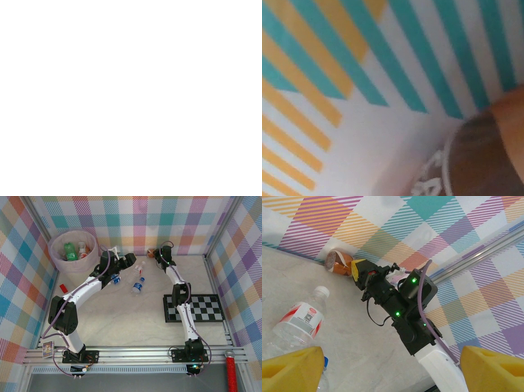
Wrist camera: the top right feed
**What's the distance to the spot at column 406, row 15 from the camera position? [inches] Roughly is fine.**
It's 3 in away.

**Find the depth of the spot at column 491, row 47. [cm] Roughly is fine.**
The camera is 9 cm from the spot at column 491, row 47.

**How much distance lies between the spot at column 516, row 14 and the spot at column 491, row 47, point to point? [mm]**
I'd say 10 mm.

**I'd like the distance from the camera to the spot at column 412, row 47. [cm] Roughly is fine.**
That's 8 cm.

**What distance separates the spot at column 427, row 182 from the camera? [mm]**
About 100 mm.

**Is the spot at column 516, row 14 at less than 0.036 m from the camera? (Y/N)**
N

